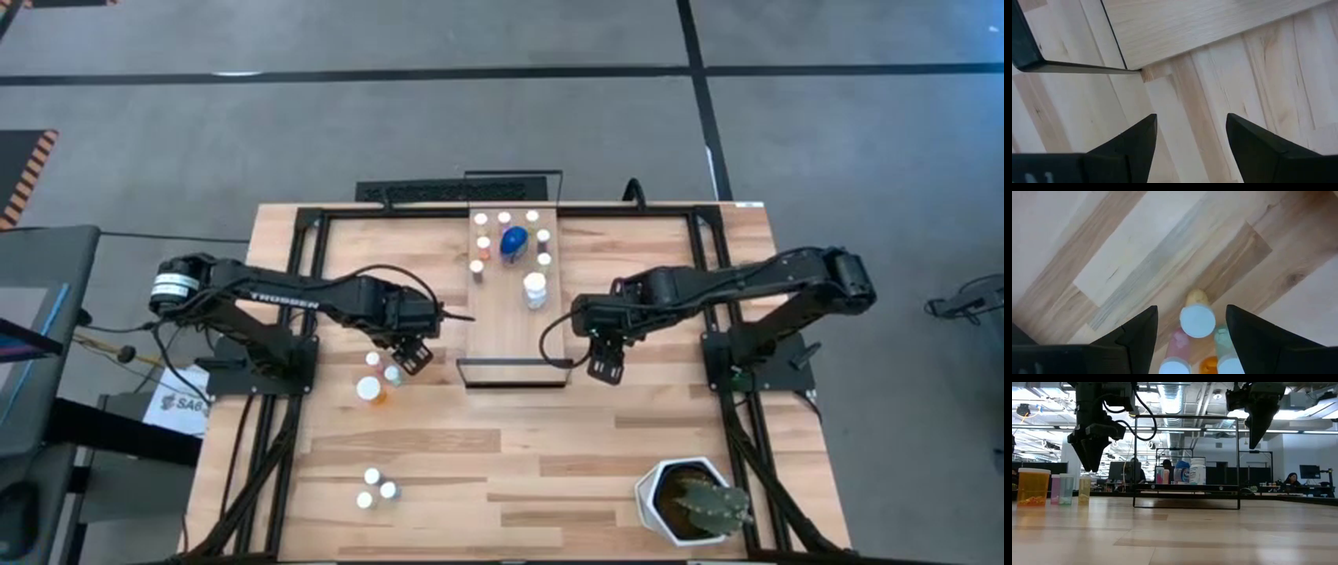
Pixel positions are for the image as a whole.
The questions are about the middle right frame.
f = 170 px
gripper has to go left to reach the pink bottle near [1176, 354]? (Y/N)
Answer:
Y
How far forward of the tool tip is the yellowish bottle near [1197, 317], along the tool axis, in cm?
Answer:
about 1.1 cm
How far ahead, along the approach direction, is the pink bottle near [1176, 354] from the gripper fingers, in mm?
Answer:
about 18 mm
